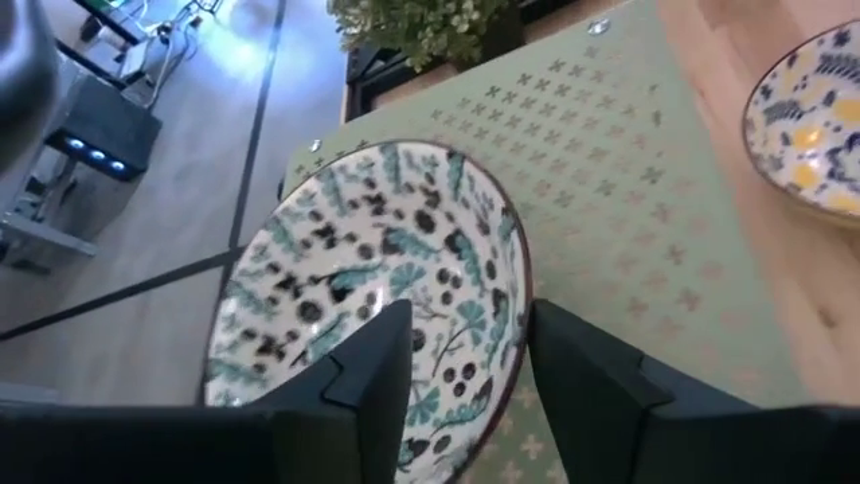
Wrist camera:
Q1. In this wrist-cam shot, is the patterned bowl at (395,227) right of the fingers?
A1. no

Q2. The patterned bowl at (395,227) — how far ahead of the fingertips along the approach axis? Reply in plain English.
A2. The gripper's remaining advance to be level with the patterned bowl at (395,227) is 6 centimetres.

